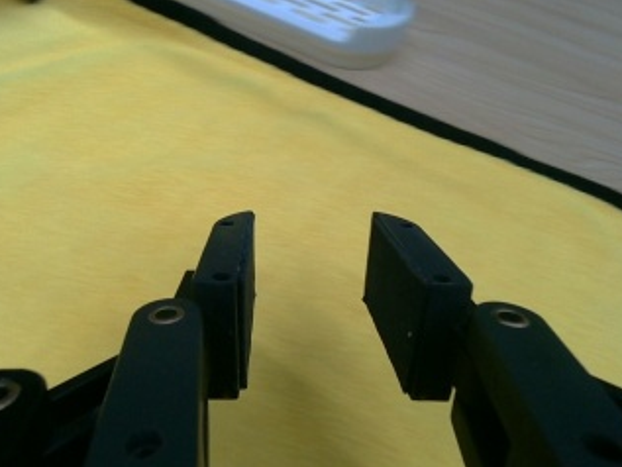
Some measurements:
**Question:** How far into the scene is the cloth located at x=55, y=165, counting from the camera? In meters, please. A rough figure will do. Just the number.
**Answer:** 0.16

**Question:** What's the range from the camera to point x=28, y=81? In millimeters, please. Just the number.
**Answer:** 189

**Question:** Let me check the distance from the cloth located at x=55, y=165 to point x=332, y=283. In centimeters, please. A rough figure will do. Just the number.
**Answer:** 12

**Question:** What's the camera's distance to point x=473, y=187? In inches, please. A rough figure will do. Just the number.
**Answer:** 8

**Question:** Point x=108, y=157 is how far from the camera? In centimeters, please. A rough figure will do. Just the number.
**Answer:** 17

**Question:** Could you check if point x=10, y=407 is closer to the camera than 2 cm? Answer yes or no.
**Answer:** No.

